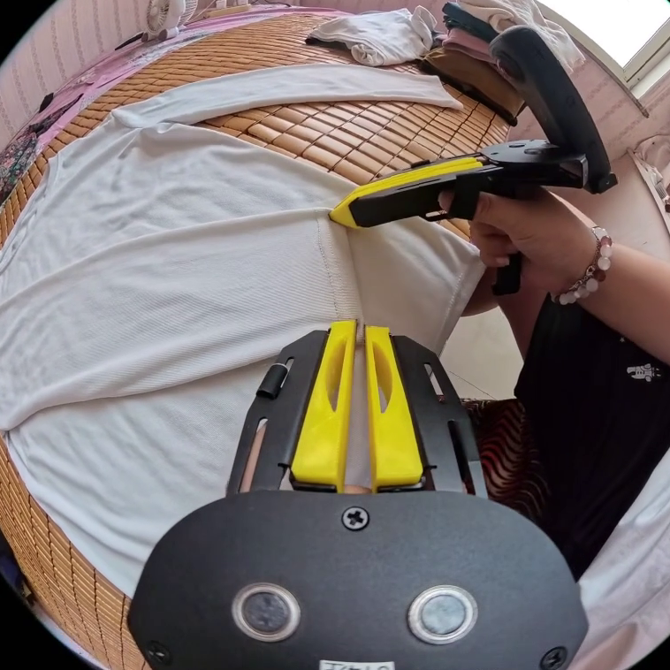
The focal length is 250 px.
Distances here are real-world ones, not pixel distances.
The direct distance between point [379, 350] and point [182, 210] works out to 0.203 meters.
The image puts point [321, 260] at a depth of 0.176 meters.
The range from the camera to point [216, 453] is 0.146 meters.
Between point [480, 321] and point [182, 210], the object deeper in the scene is point [480, 321].
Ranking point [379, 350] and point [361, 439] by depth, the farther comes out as point [361, 439].
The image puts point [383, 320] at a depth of 0.175 meters.
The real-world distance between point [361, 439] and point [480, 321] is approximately 0.825 meters.
